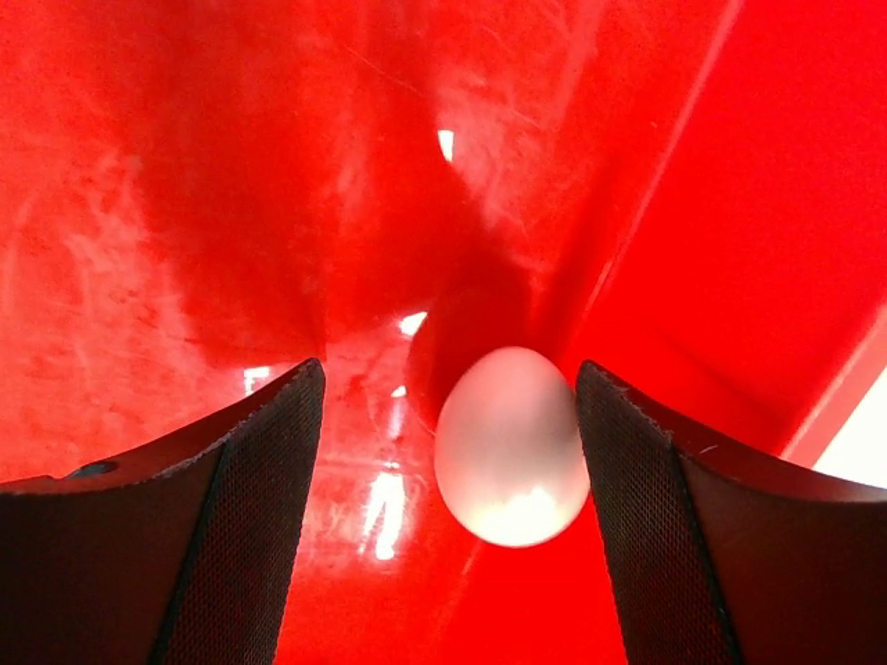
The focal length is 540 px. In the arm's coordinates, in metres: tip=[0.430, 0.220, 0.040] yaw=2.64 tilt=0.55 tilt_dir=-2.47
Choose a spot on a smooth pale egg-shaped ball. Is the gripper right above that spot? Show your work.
Smooth pale egg-shaped ball: pixel (509, 446)
Spot straight below the gripper: (430, 364)
Gap right in the image ≈ 0.014 m
Gap up in the image ≈ -0.009 m
Image right, in the arm's axes = (cos(yaw), sin(yaw)) = (cos(2.64), sin(2.64)) = (-0.877, 0.481)
Image up, in the arm's axes = (-sin(yaw), cos(yaw)) = (-0.481, -0.877)
Move = gap right · image right + gap up · image up = 0.014 · (-0.877, 0.481) + (-0.009) · (-0.481, -0.877) = (-0.008, 0.015) m
Goal = tip + move = (0.430, 0.220) + (-0.008, 0.015) = (0.422, 0.235) m
Distance to move = √((-0.008)² + 0.015²) = 0.017 m
Lined up (within 0.02 m)? 0.017 < 0.02, so yes
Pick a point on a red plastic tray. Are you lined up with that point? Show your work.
Red plastic tray: pixel (208, 180)
Spot straight below the gripper: (430, 364)
Gap right in the image ≈ -0.055 m
Gap up in the image ≈ 0.058 m
Image right, in the arm's axes = (cos(yaw), sin(yaw)) = (cos(2.64), sin(2.64)) = (-0.877, 0.481)
Image up, in the arm's axes = (-sin(yaw), cos(yaw)) = (-0.481, -0.877)
Move = gap right · image right + gap up · image up = -0.055 · (-0.877, 0.481) + 0.058 · (-0.481, -0.877) = (0.020, -0.077) m
Goal = tip + move = (0.430, 0.220) + (0.020, -0.077) = (0.450, 0.143) m
Distance to move = √(0.020² + (-0.077)²) = 0.080 m
Lined up (within 0.02 m)? 0.080 ≥ 0.02, so no
